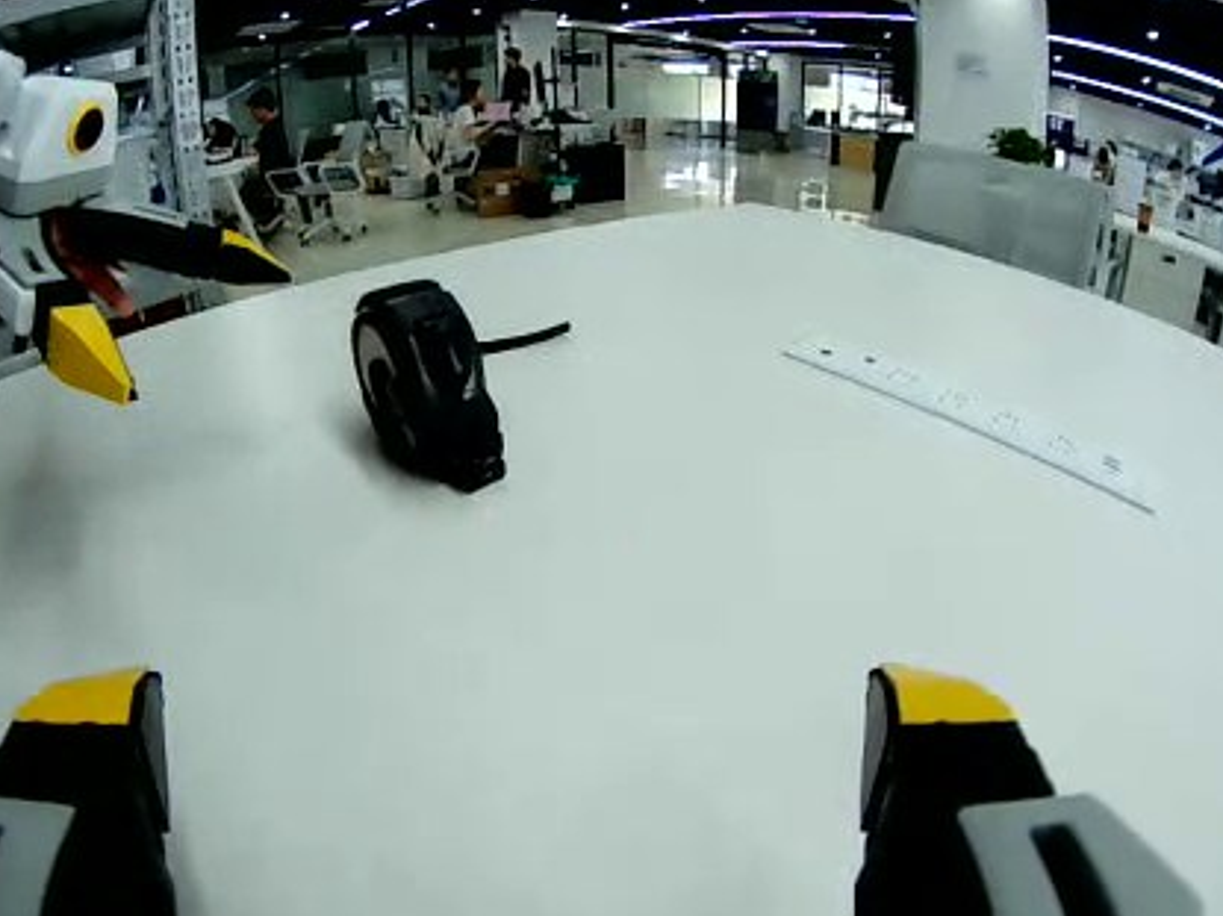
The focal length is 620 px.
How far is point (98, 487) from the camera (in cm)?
29.8
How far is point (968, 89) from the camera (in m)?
3.636
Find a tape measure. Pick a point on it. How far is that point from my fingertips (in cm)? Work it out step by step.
Where the fingertips would meet: pixel (541, 672), depth ~ 12.5 cm
Tape measure: pixel (425, 381), depth ~ 28.8 cm
Forward = object depth - fingertip depth = 28.8 - 12.5 = 16.3 cm
Right of the fingertips ~ -4.9 cm
Down from the fingertips ~ -6.5 cm
Total distance = sqrt(forward**2 + right**2 + down**2) = sqrt(16.3**2 + (-4.9)**2 + (-6.5)**2) = 18.2 cm
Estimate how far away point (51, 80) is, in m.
0.205
